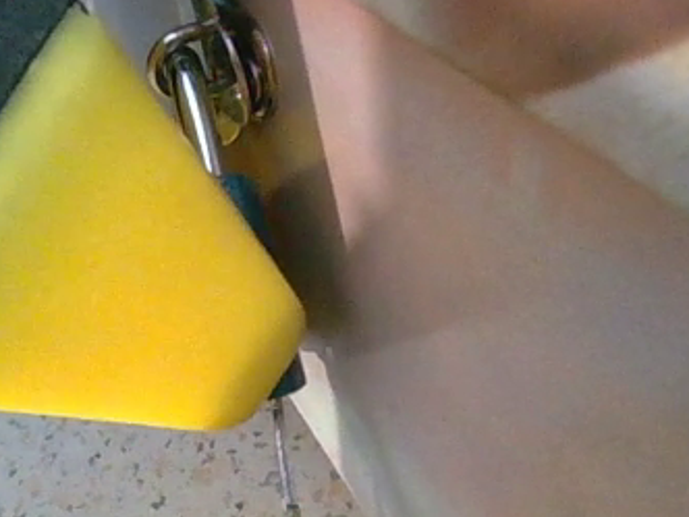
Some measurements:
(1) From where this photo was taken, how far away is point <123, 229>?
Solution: 6.7 centimetres
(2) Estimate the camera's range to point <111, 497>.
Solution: 18.5 centimetres
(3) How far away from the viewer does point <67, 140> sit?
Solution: 6.2 centimetres
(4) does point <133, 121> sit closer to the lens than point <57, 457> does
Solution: yes
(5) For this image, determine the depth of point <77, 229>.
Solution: 6.5 centimetres
